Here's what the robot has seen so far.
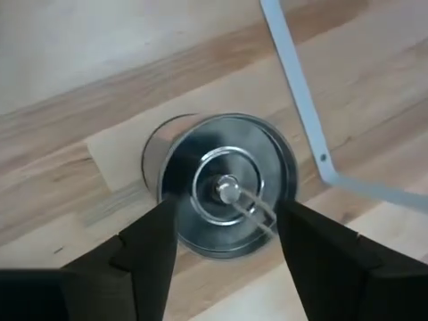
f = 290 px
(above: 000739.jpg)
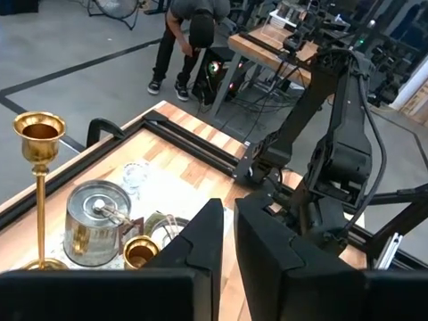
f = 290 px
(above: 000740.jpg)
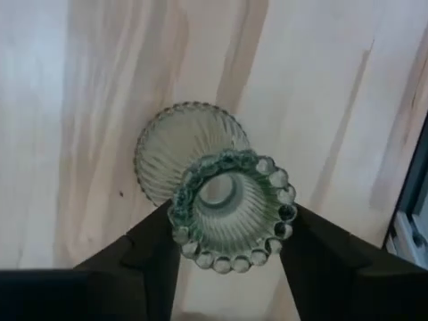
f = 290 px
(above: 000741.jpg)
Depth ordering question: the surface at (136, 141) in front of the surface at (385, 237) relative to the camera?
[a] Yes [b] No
[a]

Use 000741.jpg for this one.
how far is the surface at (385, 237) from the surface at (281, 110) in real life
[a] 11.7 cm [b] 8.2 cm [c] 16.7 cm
[a]

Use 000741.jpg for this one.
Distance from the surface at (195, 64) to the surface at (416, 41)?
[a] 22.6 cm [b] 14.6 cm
[b]

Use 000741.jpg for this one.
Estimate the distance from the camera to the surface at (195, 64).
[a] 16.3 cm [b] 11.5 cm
[a]

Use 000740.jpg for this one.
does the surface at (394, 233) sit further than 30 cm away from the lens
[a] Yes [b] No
[a]

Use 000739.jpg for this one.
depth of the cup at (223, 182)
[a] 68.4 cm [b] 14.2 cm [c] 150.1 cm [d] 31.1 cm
[b]

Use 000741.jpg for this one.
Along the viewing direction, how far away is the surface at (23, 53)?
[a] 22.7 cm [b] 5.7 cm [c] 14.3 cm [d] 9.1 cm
[c]

